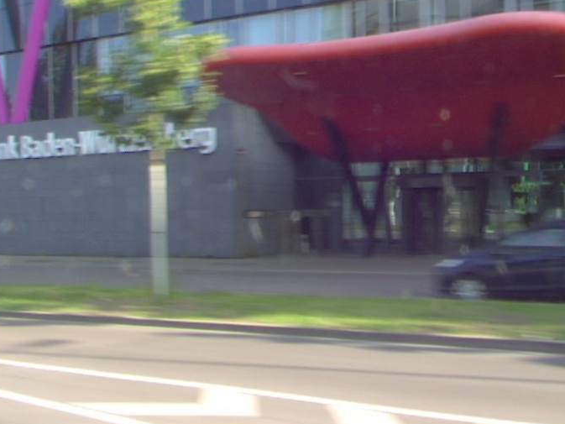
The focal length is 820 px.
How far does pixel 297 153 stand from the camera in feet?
100

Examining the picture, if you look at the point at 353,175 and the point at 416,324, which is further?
the point at 353,175

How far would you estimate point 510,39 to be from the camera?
1694cm

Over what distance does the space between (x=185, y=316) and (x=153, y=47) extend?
16.0 feet

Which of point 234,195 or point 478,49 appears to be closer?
point 478,49

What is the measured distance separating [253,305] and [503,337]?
5.32 metres

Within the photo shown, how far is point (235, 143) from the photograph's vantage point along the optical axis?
27427 millimetres

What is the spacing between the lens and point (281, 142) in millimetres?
29689

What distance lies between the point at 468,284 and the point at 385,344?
15.0ft

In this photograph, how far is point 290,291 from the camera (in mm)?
17092

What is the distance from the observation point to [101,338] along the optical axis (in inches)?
431

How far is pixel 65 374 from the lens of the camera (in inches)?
330

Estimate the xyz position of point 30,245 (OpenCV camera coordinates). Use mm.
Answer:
(-9460, 1246, 32723)

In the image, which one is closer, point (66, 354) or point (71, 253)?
point (66, 354)

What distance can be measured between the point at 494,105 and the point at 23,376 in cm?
1586

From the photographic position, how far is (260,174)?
1128 inches

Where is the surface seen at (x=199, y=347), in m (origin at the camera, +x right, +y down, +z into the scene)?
(-0.97, 1.56, 10.08)

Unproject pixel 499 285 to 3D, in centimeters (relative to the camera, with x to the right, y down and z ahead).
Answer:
(374, 120, 1384)

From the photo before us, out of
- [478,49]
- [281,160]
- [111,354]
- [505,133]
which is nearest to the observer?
[111,354]

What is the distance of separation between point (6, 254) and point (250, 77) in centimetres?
1440

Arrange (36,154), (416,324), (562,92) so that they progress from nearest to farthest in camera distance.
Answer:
(416,324)
(562,92)
(36,154)

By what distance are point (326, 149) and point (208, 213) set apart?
4.83 metres

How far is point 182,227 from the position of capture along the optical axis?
2858 cm
